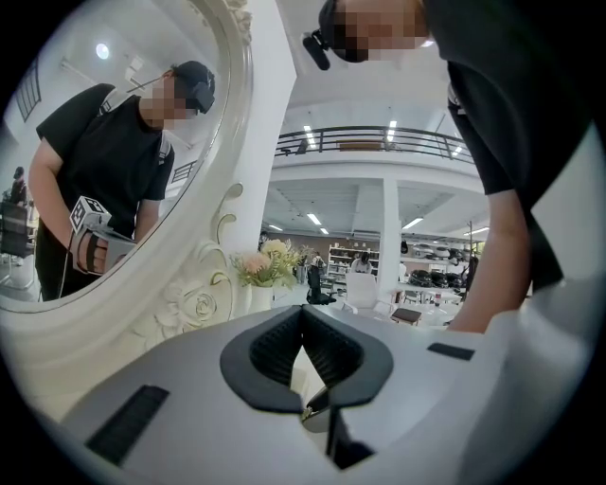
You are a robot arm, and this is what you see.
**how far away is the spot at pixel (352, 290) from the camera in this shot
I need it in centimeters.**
173.9 centimeters.

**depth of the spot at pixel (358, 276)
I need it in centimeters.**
178.2 centimeters.

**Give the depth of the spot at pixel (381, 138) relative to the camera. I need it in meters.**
2.430 meters.

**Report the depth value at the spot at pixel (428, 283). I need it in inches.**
72.1 inches.

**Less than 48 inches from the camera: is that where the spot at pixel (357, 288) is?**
Nope.

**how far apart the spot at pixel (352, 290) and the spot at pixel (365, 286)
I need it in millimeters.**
190 millimeters.

